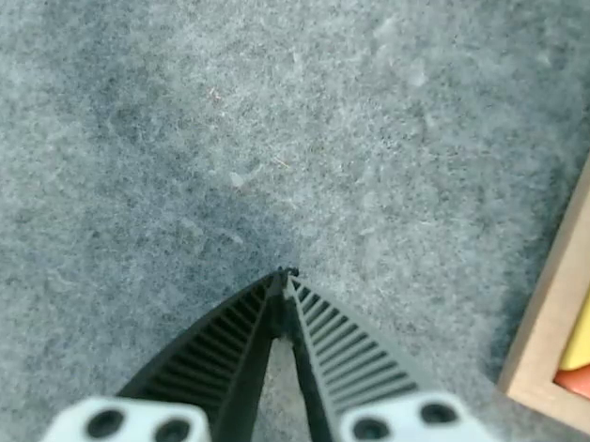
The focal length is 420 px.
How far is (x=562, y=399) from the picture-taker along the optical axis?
117 millimetres

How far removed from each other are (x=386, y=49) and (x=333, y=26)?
0.063 feet

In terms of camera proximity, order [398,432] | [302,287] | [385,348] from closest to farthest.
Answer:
[398,432] < [385,348] < [302,287]

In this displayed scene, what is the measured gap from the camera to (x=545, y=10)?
5.36 inches

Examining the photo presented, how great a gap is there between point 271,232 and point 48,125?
0.09 meters

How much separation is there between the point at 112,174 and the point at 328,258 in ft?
0.25

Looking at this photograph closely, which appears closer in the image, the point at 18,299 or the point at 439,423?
the point at 439,423

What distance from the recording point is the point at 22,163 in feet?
0.48

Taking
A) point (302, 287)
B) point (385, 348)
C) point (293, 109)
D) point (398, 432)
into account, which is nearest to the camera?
point (398, 432)

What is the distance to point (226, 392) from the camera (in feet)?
0.28

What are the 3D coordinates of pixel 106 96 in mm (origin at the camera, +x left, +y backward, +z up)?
(64, -146, 43)

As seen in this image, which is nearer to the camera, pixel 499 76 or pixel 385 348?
pixel 385 348

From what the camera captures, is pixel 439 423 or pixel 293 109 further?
pixel 293 109

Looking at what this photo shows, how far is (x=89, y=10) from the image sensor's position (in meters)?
0.15

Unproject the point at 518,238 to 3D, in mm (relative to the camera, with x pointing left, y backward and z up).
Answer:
(-68, -131, -5)

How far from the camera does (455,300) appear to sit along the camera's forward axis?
0.13 m

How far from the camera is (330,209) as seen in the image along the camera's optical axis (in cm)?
13.6

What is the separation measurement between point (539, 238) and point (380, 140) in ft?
0.19

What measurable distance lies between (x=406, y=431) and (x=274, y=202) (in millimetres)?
84

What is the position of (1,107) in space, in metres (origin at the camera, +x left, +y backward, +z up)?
(0.102, -0.148, 0.040)

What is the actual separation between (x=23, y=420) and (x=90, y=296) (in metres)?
0.04

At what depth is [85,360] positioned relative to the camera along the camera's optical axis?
5.42 inches

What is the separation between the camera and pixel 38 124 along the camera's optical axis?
146mm
